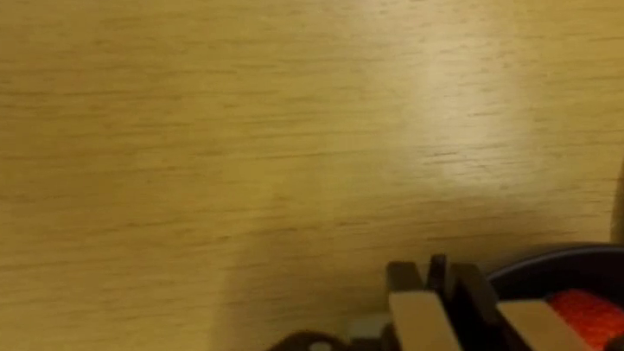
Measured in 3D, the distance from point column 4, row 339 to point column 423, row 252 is fifteen centimetres.
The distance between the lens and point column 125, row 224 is twenty-two centimetres.
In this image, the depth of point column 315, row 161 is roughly twenty-three centimetres.
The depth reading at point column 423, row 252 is twenty-four centimetres.
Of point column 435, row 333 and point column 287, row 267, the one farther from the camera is point column 287, row 267.
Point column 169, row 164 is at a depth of twenty-two centimetres.
